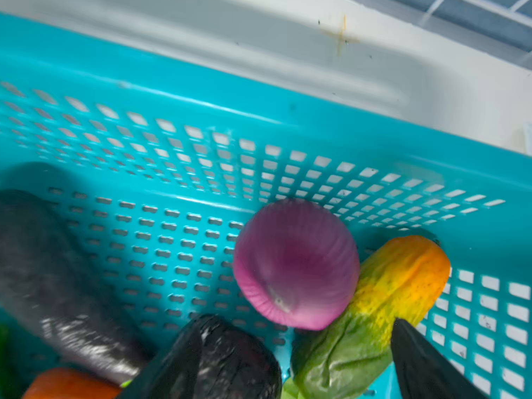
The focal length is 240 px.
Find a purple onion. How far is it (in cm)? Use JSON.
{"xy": [295, 256], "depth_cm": 11.9}
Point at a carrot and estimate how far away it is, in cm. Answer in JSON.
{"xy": [59, 383], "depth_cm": 13.1}
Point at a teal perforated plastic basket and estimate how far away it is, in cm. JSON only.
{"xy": [157, 146], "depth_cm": 11.0}
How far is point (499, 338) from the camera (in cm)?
13.2
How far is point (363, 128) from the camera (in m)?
0.08
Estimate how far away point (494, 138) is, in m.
0.22
